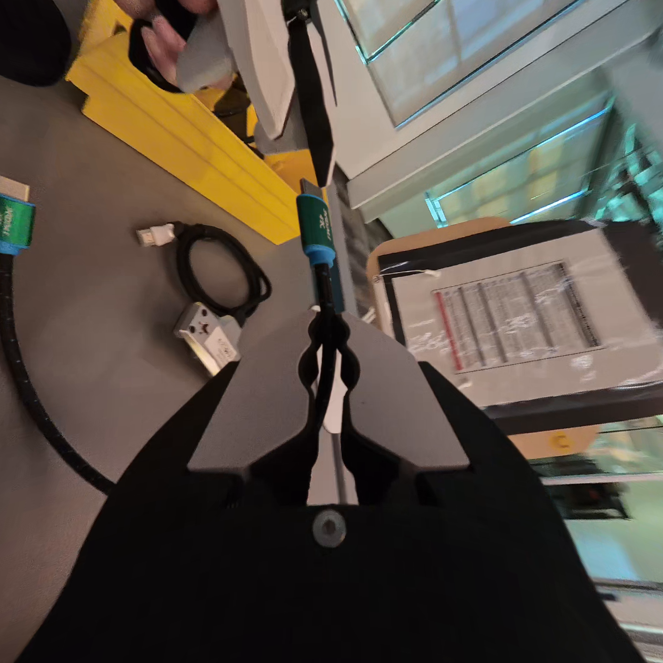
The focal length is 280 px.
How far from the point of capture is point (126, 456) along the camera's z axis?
0.731ft

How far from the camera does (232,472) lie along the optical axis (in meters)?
0.064

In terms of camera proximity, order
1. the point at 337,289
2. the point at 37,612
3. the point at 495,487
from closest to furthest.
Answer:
the point at 495,487
the point at 37,612
the point at 337,289

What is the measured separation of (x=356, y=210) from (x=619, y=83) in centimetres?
247.2

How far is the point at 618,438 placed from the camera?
3463mm

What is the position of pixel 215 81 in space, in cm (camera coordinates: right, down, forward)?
(-5.4, -11.5, 13.0)

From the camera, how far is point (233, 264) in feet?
1.259

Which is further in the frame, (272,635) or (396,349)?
(396,349)

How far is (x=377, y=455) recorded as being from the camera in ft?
0.221

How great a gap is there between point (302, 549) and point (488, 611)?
0.029 meters

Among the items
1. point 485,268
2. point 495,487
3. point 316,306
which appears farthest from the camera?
point 316,306

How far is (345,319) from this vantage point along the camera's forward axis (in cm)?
12.0

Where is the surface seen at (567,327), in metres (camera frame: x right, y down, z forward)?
(0.301, -0.005, 0.361)

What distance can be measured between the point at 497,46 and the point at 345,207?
188.5 centimetres

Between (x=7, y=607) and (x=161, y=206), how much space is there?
0.331 metres

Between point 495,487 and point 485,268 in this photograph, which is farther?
point 485,268

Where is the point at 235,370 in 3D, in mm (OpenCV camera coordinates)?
(-31, 13, 92)

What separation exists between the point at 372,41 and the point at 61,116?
3087mm

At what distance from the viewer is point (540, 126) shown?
2.800m

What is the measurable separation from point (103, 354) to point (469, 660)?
28.1 cm

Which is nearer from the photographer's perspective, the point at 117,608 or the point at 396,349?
the point at 117,608

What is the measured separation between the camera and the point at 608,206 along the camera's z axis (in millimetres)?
3643

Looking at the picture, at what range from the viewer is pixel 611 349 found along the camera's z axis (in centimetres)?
34.1
